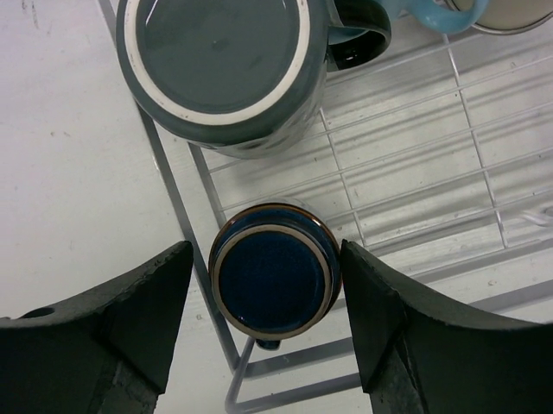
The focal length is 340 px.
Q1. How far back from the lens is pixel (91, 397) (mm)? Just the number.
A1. 72

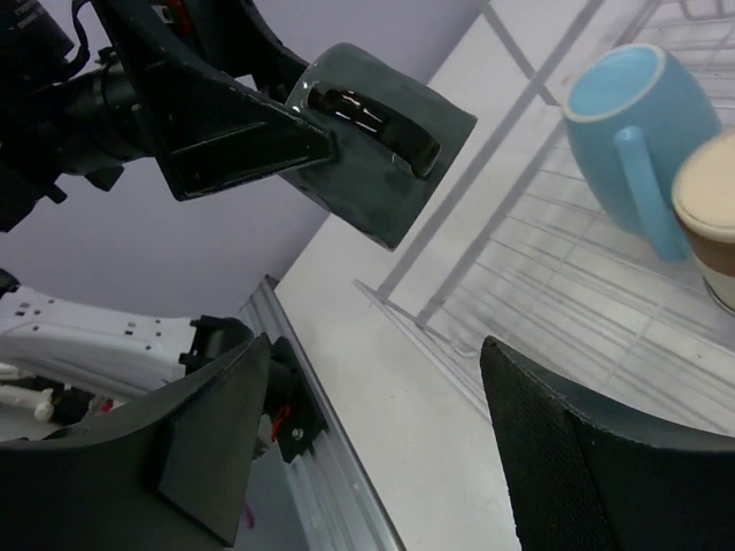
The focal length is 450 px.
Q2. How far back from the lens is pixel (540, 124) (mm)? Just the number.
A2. 513

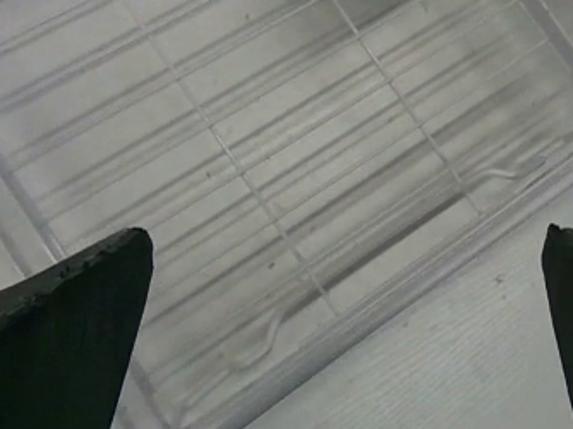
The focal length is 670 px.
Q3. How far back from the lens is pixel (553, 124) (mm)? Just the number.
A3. 368

